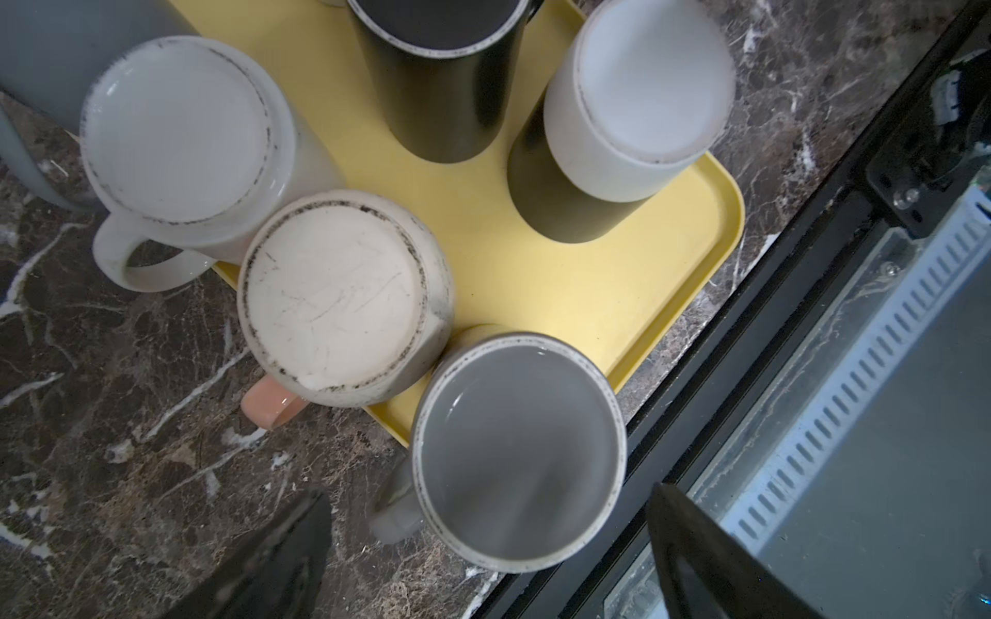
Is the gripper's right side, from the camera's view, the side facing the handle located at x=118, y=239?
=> No
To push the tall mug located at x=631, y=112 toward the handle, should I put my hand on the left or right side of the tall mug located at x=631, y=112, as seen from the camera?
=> Right
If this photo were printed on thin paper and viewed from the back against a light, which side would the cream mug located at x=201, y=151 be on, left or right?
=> Right
